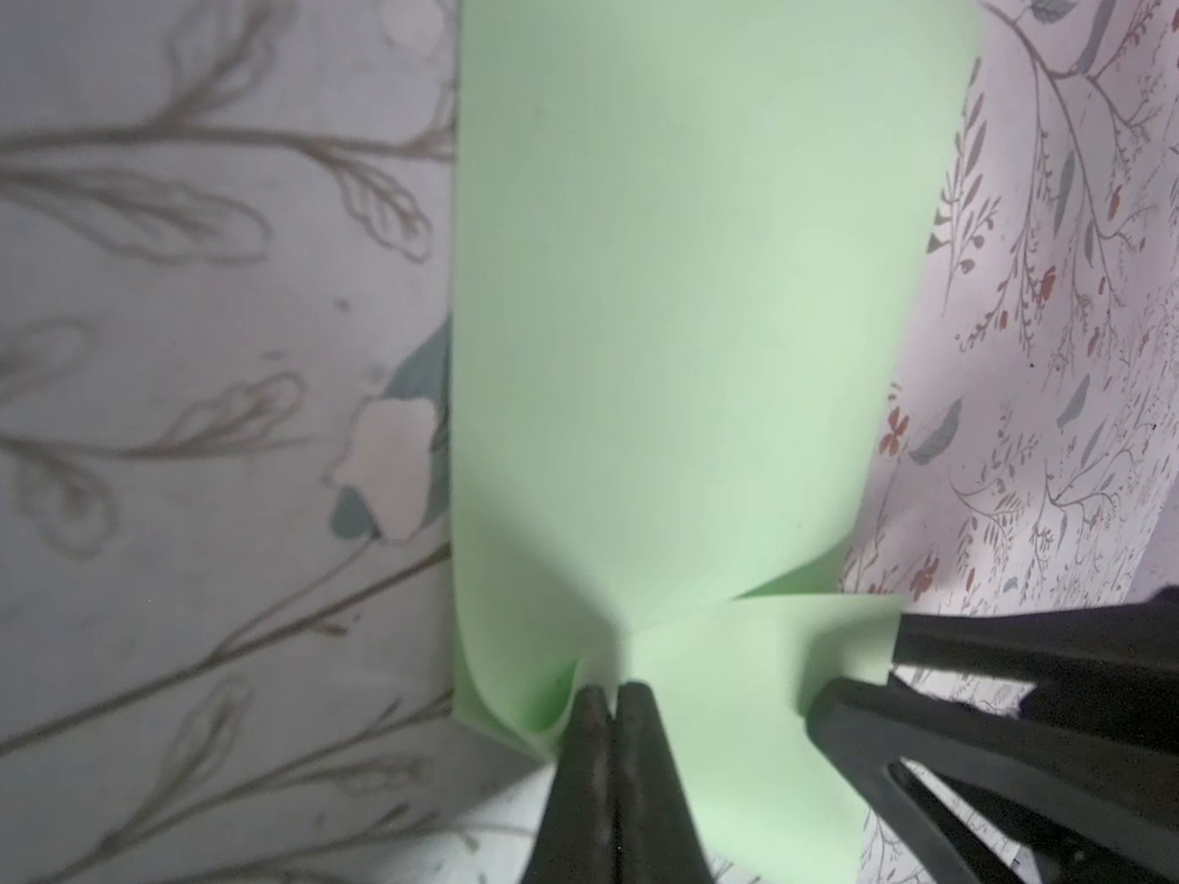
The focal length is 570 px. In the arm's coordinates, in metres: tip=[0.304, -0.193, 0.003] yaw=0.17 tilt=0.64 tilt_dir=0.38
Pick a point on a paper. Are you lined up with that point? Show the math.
Paper: at (720, 60)
Going straight down, the gripper lands at: (598, 702)
Error right in the image ≈ 0.019 m
Error up in the image ≈ 0.093 m
Image right, in the arm's axes = (cos(yaw), sin(yaw)) = (cos(0.17), sin(0.17)) = (0.986, 0.169)
Image up, in the arm's axes = (-sin(yaw), cos(yaw)) = (-0.169, 0.986)
Move = error right × image right + error up × image up = 0.019 × (0.986, 0.169) + 0.093 × (-0.169, 0.986) = (0.003, 0.095) m
New position = tip + move = (0.304, -0.193) + (0.003, 0.095) = (0.307, -0.098) m
Length of the move = √(0.003² + 0.095²) = 0.095 m
Lined up (within 0.02 m)? 0.095 ≥ 0.02, so no
